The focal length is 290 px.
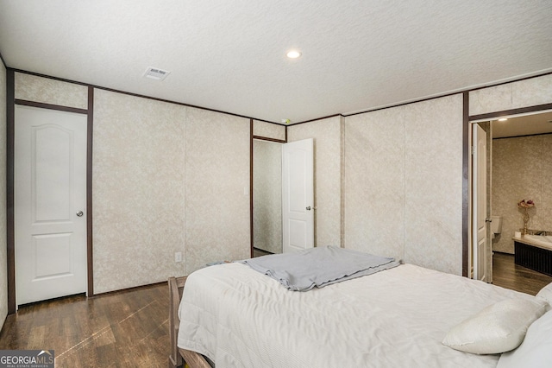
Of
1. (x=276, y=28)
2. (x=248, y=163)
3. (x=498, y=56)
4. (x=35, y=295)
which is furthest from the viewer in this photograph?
(x=248, y=163)

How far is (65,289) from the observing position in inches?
129

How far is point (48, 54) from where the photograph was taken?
104 inches

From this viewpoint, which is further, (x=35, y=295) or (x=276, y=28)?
(x=35, y=295)

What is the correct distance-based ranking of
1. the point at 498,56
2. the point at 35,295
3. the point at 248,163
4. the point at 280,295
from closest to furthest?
the point at 280,295
the point at 498,56
the point at 35,295
the point at 248,163

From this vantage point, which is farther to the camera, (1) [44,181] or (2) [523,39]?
(1) [44,181]

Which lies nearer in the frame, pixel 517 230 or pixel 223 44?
pixel 223 44

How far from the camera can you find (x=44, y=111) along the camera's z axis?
3.15 m

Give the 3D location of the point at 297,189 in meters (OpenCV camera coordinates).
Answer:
(0.39, 0.10, 5.11)

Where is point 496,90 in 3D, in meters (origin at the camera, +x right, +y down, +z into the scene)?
(2.43, -1.03, 3.20)

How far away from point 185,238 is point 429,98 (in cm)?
375

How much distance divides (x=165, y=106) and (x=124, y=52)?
1.39 meters

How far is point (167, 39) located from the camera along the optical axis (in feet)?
7.64

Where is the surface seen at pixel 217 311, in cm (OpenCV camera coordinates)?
(-33, 73, 166)

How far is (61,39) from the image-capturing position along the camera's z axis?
92.9 inches

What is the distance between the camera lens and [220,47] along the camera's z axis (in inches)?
97.3

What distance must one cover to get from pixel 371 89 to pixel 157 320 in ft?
11.2

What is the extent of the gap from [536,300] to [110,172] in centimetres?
395

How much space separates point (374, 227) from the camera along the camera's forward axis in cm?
423

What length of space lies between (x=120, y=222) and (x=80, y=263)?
599 mm

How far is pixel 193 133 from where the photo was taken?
4203 mm

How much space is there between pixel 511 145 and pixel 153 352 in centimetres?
732

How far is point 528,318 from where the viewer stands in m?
1.11
